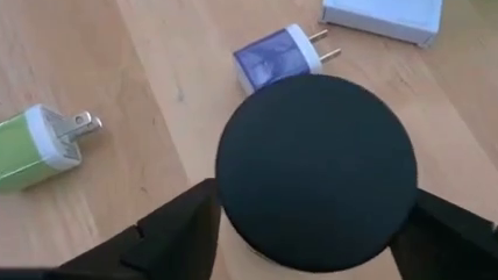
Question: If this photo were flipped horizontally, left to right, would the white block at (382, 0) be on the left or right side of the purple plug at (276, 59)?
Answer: left

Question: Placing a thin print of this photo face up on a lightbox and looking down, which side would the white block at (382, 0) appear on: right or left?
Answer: right

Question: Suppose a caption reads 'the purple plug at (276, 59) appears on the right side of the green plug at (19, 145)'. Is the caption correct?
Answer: yes

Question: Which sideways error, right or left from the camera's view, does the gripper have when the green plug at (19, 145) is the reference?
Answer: right

